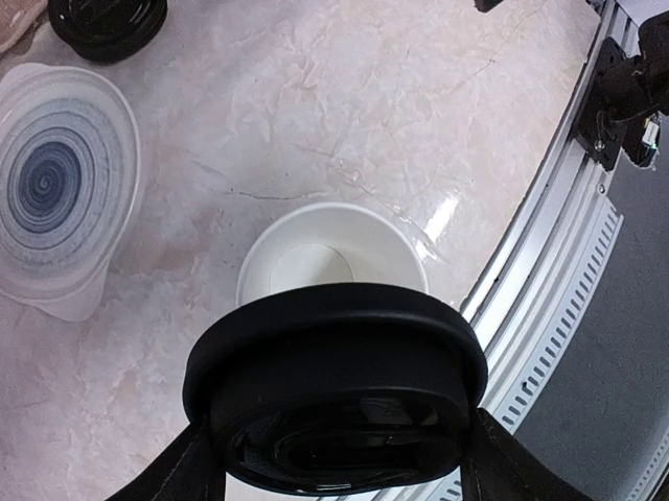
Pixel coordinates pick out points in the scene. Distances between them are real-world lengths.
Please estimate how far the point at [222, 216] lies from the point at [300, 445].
0.201 metres
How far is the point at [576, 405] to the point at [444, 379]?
0.360 metres
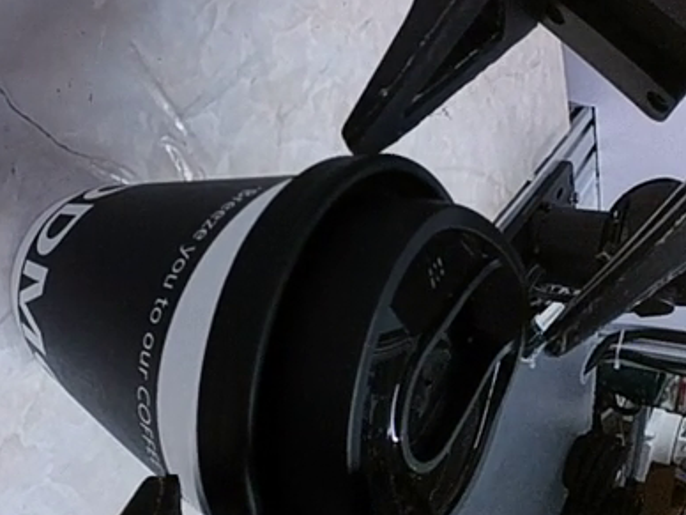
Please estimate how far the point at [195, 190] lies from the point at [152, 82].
0.080 metres
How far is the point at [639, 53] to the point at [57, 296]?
0.164 metres
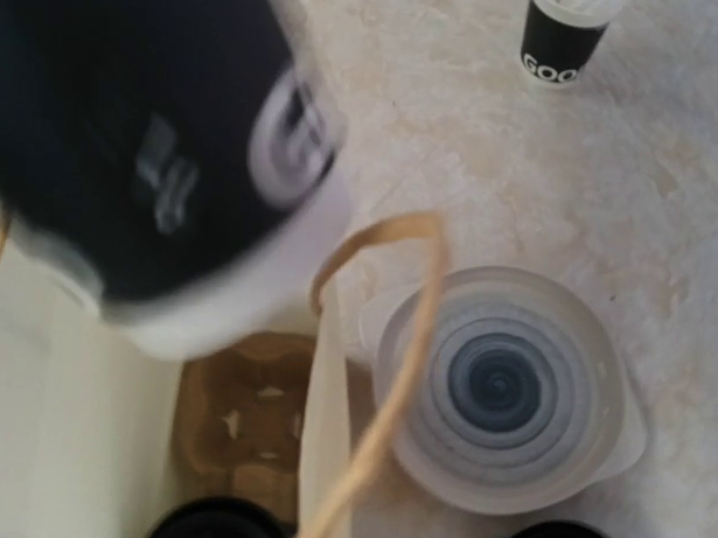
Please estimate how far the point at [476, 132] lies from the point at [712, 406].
0.315 metres
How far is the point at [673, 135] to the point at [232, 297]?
0.569 metres
